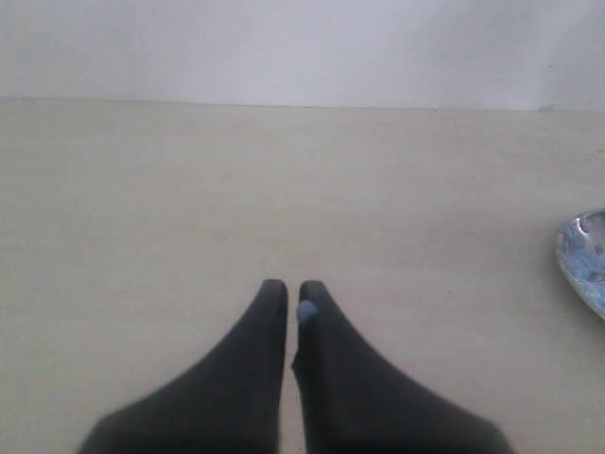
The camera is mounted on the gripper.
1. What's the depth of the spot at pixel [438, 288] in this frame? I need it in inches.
14.4 inches
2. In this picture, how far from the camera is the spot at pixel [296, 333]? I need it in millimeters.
110 millimeters
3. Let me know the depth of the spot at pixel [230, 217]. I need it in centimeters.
44.7 centimeters
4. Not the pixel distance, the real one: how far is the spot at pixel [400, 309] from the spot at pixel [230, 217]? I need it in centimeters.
18.5 centimeters
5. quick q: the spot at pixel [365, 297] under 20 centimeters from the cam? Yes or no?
no
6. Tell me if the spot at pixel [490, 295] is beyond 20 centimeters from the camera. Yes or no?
yes
